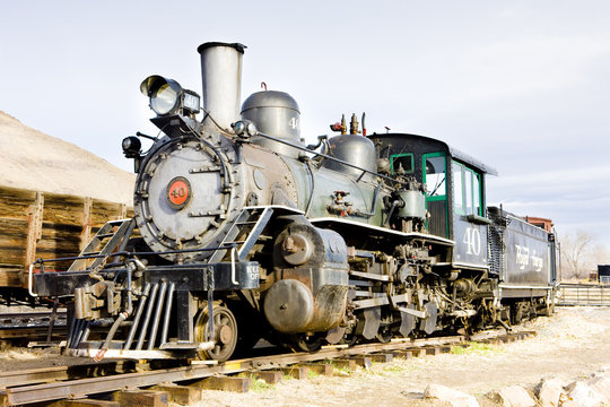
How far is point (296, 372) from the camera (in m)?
6.133
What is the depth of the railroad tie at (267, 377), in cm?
581.6
